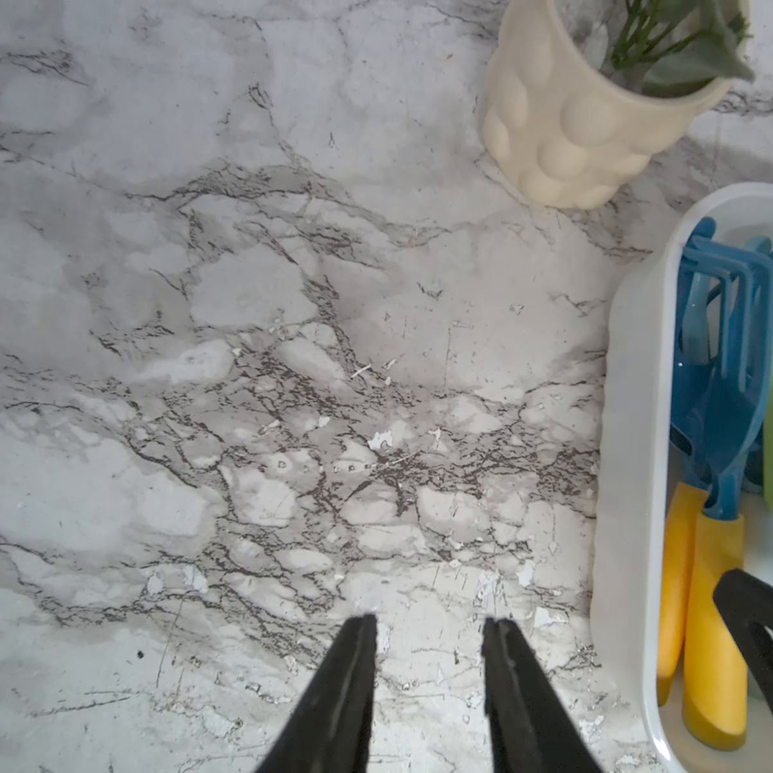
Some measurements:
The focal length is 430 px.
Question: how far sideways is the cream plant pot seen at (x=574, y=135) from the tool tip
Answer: 6.2cm to the right

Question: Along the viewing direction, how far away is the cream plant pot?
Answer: about 18.3cm

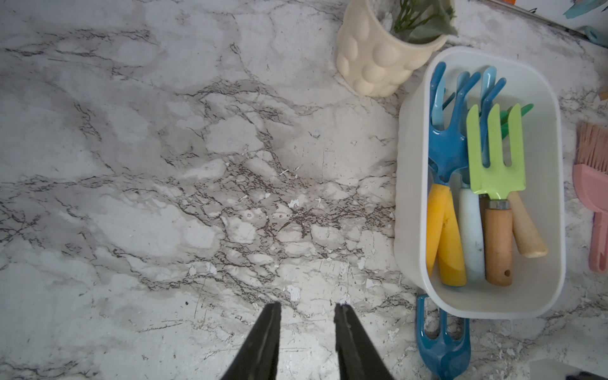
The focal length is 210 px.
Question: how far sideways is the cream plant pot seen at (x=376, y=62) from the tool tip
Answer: 6.7cm to the right

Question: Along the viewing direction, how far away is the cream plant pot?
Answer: about 20.4cm

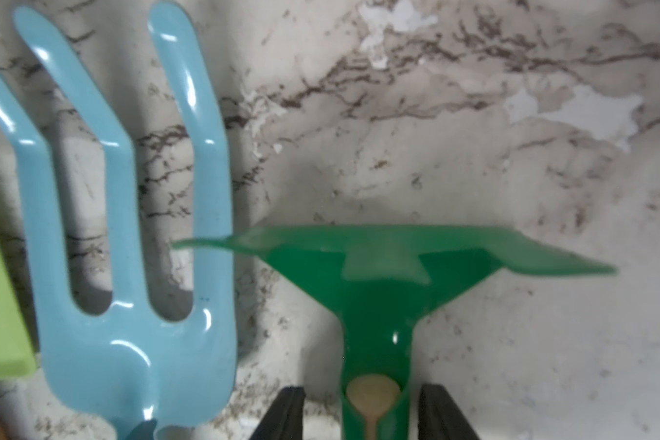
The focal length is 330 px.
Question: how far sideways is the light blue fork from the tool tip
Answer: 6.2cm to the left

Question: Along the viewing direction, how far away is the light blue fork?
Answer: about 9.6cm

